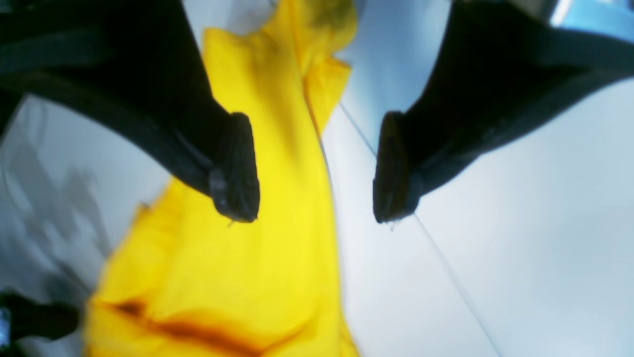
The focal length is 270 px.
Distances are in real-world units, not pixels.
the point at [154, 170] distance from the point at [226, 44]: 14.9 cm
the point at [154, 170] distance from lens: 28.1 cm
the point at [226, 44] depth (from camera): 24.7 cm
